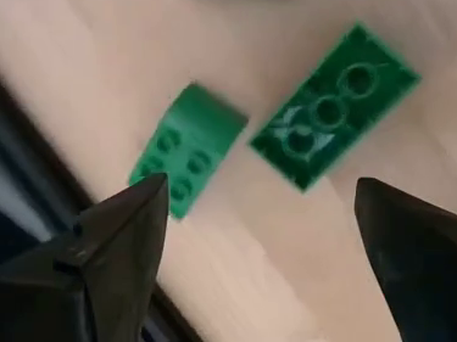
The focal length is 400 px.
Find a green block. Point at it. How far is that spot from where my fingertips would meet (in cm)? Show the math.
Where the fingertips would meet: pixel (268, 195), depth: about 11.0 cm
Green block: pixel (363, 79), depth: about 14.6 cm
Forward = object depth - fingertip depth = 14.6 - 11.0 = 3.6 cm
Right of the fingertips: about 3.9 cm
Down from the fingertips: about -3.6 cm
Straight-line distance = sqrt(forward^2 + right^2 + down^2) = sqrt(3.6^2 + 3.9^2 + (-3.6)^2) = 6.4 cm
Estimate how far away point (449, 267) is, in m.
0.071
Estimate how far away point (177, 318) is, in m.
0.222
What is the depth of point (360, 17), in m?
0.160
